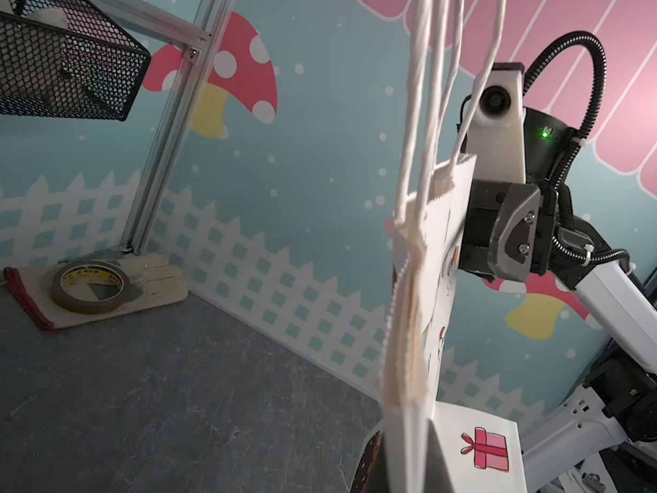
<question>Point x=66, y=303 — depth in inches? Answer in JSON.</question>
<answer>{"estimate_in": 25.1}</answer>
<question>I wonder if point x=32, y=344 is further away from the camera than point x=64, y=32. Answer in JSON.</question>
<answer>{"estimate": true}</answer>
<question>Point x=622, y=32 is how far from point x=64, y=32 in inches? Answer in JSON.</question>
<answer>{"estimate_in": 29.8}</answer>
